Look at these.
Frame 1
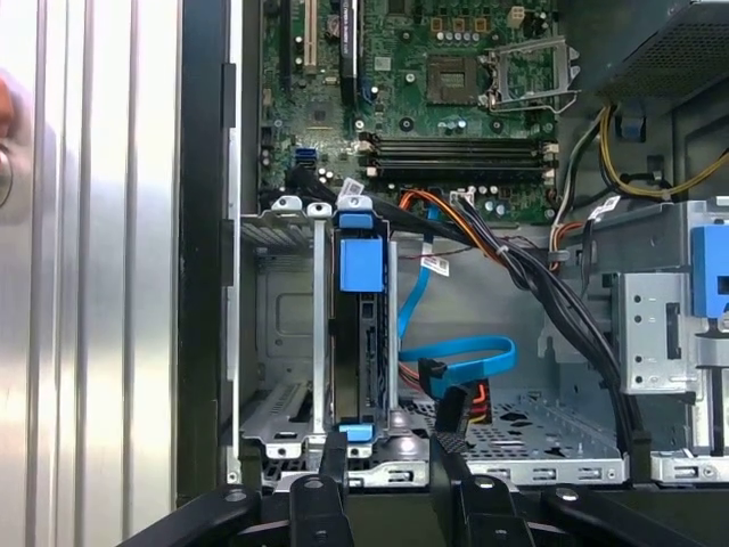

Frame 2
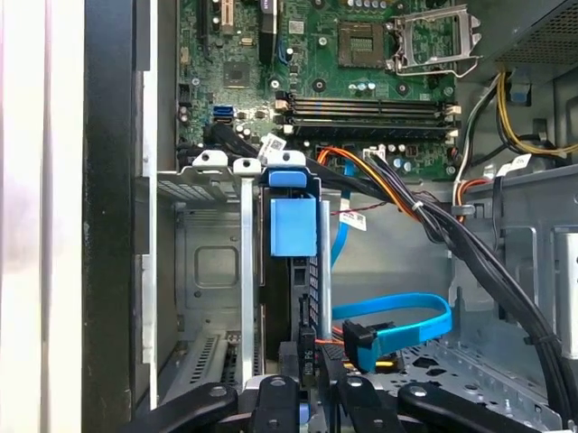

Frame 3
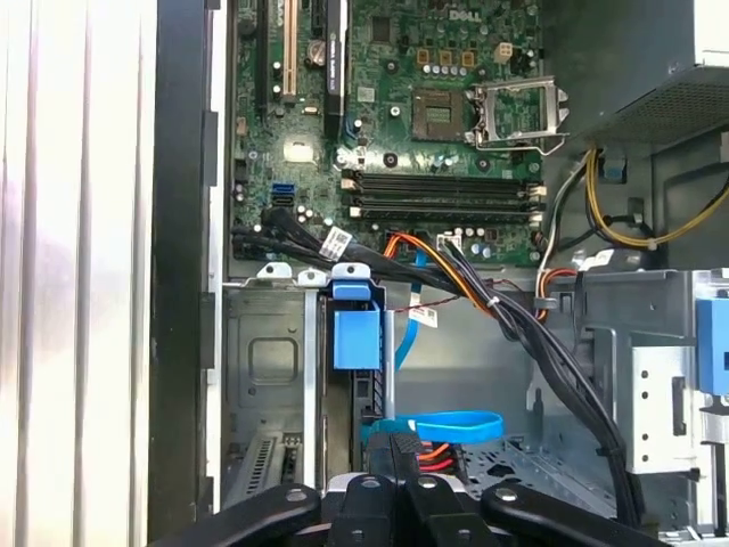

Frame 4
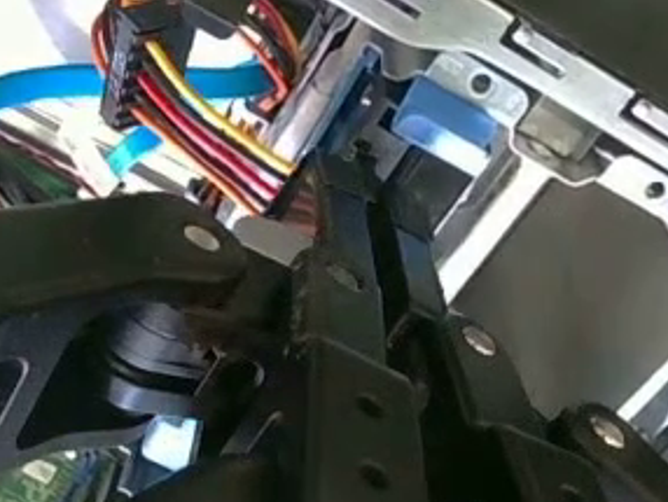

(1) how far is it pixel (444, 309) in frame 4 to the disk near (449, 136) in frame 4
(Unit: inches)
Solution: 1.3
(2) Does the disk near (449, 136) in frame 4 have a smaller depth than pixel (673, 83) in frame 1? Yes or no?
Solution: Yes
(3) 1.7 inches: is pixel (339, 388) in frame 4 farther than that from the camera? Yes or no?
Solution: Yes
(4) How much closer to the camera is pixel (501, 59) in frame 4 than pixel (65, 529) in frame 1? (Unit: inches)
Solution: 9.0
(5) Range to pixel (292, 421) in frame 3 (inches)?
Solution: 13.8
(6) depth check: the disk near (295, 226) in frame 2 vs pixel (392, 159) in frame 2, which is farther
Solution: pixel (392, 159) in frame 2
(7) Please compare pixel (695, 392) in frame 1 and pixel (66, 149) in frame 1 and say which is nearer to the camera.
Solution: pixel (695, 392) in frame 1
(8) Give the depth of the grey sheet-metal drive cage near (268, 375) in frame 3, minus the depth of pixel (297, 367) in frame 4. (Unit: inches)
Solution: 10.0
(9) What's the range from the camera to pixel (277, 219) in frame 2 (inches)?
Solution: 6.4
